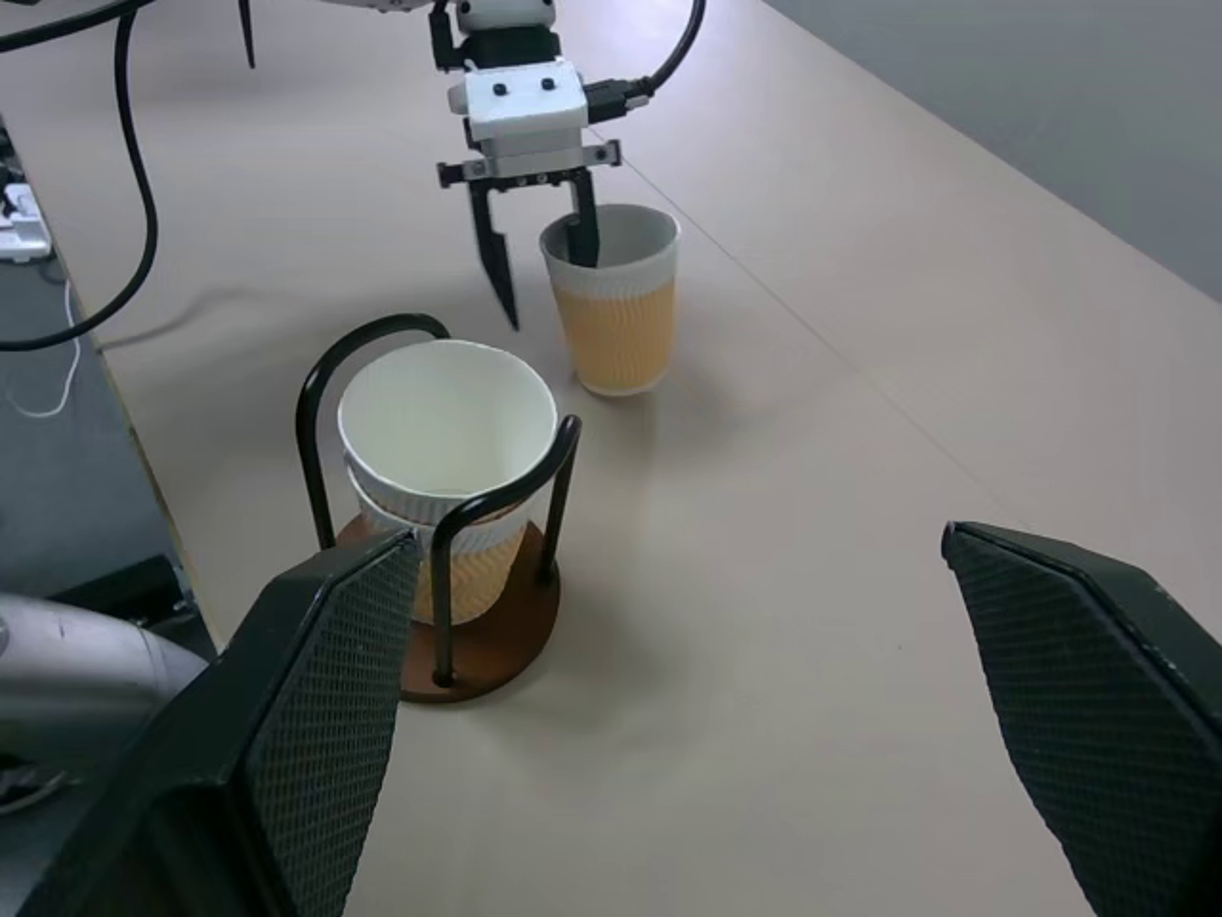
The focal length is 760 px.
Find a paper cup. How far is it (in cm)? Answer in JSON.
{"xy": [617, 304], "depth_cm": 38.1}
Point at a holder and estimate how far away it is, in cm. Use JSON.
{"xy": [506, 640], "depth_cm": 32.2}
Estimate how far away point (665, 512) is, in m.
0.386
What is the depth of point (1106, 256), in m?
0.646
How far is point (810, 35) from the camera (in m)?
0.830
